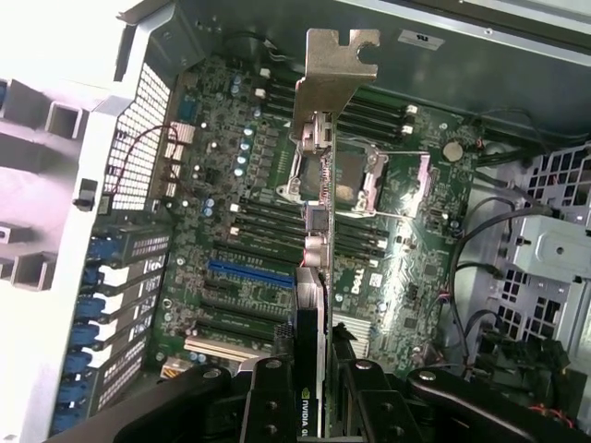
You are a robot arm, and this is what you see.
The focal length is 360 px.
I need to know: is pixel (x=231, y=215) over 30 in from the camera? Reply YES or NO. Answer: NO
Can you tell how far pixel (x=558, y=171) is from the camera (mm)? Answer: 342 mm
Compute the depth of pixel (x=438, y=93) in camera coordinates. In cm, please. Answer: 34.0 cm
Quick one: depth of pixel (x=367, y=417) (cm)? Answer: 8.0 cm
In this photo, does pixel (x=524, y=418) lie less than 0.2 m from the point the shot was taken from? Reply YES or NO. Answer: YES
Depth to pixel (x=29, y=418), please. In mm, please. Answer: 217 mm
